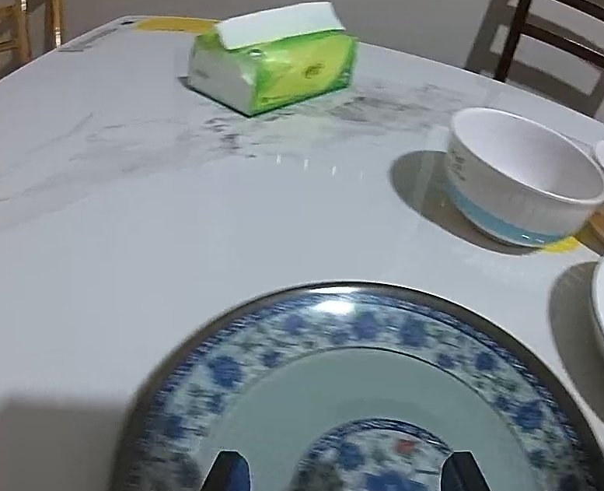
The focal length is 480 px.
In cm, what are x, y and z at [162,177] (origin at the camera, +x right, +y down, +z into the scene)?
(-9.9, -5.1, 33.1)

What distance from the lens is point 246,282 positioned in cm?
25.8

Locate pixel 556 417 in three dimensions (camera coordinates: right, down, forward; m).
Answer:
(0.113, 0.073, 0.181)

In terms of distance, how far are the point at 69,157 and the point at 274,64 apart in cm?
18.3

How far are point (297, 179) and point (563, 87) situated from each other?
40.89 inches

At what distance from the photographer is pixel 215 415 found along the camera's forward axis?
0.594 feet

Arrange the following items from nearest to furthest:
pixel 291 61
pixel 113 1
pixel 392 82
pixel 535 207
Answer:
1. pixel 535 207
2. pixel 291 61
3. pixel 392 82
4. pixel 113 1

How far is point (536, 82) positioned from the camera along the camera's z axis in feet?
3.50

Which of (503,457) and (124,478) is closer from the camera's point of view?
(124,478)

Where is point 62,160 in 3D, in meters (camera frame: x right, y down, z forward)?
(-0.190, -0.075, 0.346)

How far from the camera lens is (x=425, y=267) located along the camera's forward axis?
0.28 metres

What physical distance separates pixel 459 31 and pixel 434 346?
1.07 metres

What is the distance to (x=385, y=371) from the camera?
0.680ft

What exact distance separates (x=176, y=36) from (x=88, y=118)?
26.1 centimetres

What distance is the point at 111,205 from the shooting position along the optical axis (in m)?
0.30

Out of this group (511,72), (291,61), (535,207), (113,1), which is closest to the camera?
(535,207)

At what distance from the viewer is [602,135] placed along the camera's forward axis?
526mm

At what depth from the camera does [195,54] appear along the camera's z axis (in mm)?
424

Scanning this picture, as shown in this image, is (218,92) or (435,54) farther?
(435,54)

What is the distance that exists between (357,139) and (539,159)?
5.85 inches

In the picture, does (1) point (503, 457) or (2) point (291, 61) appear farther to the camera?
(2) point (291, 61)

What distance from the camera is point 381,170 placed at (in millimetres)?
361

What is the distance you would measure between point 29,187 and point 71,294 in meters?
0.13
